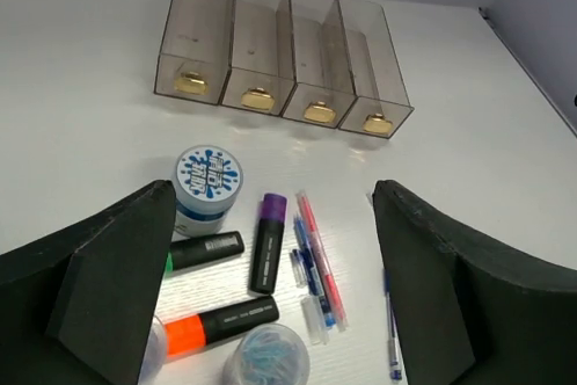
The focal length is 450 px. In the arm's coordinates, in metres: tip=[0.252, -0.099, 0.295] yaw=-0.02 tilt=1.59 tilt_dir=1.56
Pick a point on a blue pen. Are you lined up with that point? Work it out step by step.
Blue pen: at (312, 270)
Going straight down, the gripper lands at: (169, 383)
Error right in the picture ≈ 0.126 m
Error up in the picture ≈ 0.114 m
Picture right, in the arm's axes = (cos(yaw), sin(yaw)) = (cos(-0.02), sin(-0.02)) = (1.000, -0.020)
Picture up, in the arm's axes = (-sin(yaw), cos(yaw)) = (0.020, 1.000)
Move = error right × picture right + error up × picture up = 0.126 × (1.000, -0.020) + 0.114 × (0.020, 1.000) = (0.128, 0.111) m
Target = tip + move = (0.252, -0.099) + (0.128, 0.111) = (0.380, 0.012) m
Distance to move = √(0.128² + 0.111²) = 0.169 m
Lined up (within 0.02 m)? 0.169 ≥ 0.02, so no
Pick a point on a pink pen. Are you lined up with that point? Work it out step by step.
Pink pen: at (314, 237)
Going straight down, the gripper lands at: (169, 383)
Error right in the picture ≈ 0.128 m
Error up in the picture ≈ 0.150 m
Picture right, in the arm's axes = (cos(yaw), sin(yaw)) = (cos(-0.02), sin(-0.02)) = (1.000, -0.020)
Picture up, in the arm's axes = (-sin(yaw), cos(yaw)) = (0.020, 1.000)
Move = error right × picture right + error up × picture up = 0.128 × (1.000, -0.020) + 0.150 × (0.020, 1.000) = (0.131, 0.147) m
Target = tip + move = (0.252, -0.099) + (0.131, 0.147) = (0.383, 0.048) m
Distance to move = √(0.131² + 0.147²) = 0.197 m
Lined up (within 0.02 m)? 0.197 ≥ 0.02, so no
